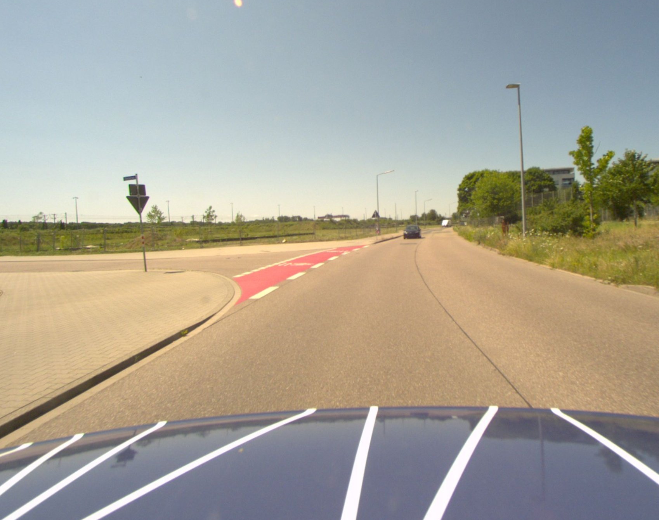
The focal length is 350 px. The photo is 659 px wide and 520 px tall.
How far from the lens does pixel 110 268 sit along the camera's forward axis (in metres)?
19.3

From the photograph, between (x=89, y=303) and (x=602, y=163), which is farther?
(x=602, y=163)

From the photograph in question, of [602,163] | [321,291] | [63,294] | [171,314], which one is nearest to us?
[171,314]

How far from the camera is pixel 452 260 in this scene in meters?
15.4

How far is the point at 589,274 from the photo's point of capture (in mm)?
8710

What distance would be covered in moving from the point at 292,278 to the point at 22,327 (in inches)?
253

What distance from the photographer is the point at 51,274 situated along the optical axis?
58.1 ft

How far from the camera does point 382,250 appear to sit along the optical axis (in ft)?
73.7

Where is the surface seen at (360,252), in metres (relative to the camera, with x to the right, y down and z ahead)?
(2.05, -0.51, 21.50)

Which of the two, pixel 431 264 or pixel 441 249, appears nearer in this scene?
pixel 431 264

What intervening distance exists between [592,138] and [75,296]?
1952cm

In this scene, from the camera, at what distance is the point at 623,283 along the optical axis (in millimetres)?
7302

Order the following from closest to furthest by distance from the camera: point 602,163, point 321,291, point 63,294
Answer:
point 321,291 < point 63,294 < point 602,163

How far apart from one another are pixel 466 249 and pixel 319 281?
13.2 meters

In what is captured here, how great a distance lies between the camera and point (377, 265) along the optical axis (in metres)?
14.9

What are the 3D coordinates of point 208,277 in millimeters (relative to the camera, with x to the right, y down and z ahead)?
(-4101, 566, 13172)

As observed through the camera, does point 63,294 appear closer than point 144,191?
Yes

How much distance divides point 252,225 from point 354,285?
25.0m

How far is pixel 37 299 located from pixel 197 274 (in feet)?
16.0

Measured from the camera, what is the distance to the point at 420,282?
9.97 m

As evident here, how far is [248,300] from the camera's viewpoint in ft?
29.0

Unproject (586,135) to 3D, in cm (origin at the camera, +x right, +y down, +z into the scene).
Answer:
(1142, -545, 1388)

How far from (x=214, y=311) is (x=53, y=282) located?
9.88m
